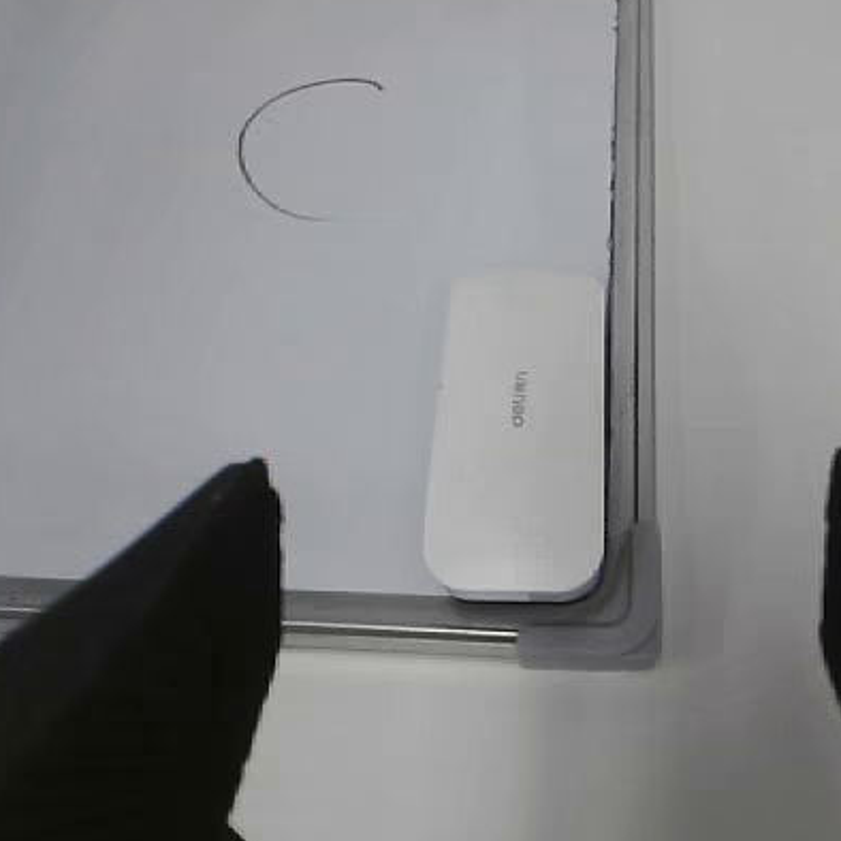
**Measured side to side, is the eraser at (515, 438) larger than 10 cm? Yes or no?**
No.

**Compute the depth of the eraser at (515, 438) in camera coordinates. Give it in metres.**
0.374 m.

